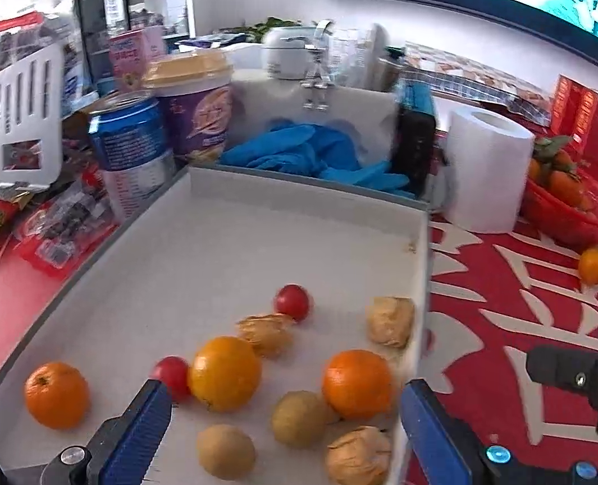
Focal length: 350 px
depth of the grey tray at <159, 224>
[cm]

26.4 cm

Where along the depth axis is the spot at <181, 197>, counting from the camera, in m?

0.289 m

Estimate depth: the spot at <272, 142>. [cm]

29.8 cm

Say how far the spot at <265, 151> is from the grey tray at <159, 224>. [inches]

4.4 in

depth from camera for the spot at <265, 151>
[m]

0.298 m

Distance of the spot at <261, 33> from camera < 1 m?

no

